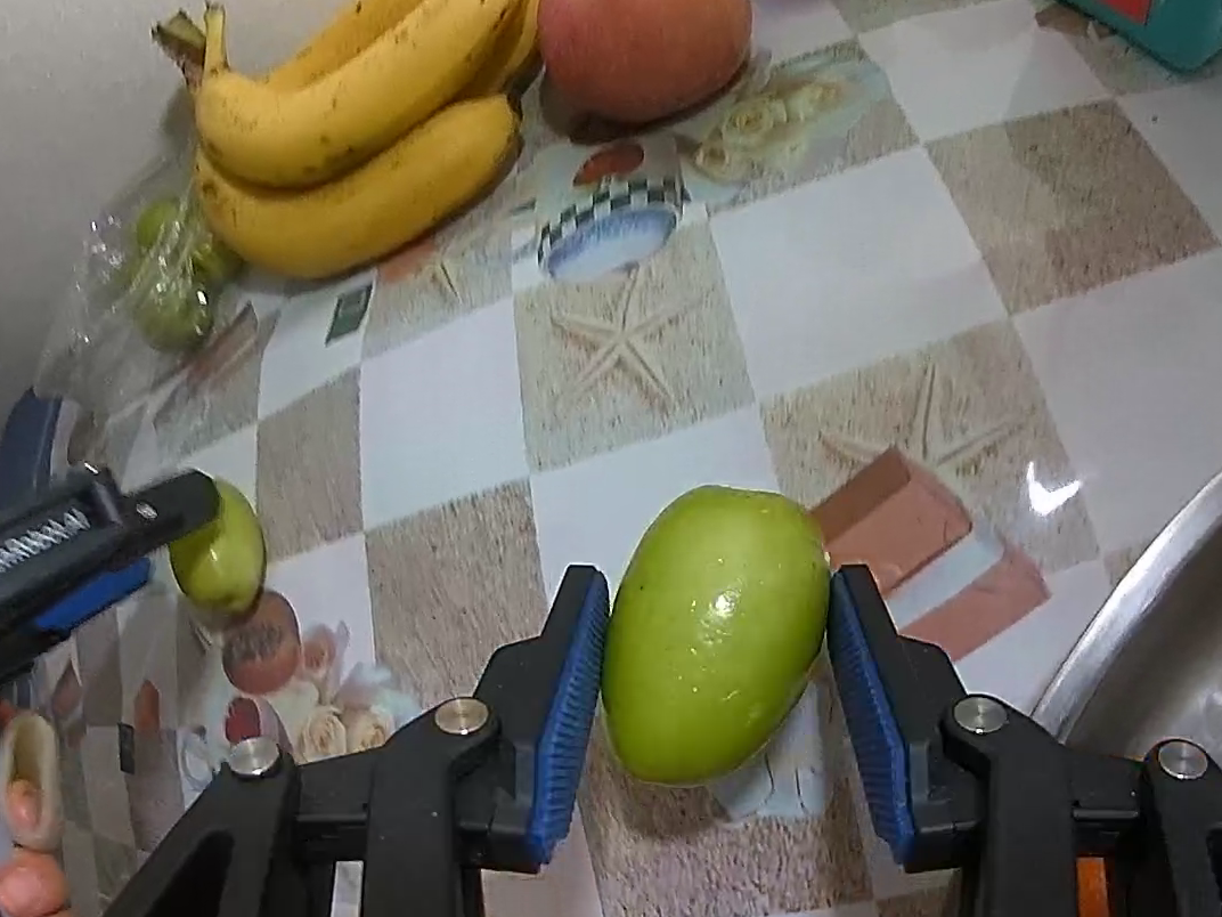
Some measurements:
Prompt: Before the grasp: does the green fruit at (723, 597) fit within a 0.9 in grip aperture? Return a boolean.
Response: False

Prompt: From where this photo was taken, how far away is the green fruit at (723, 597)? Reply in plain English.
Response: About 4.3 in.

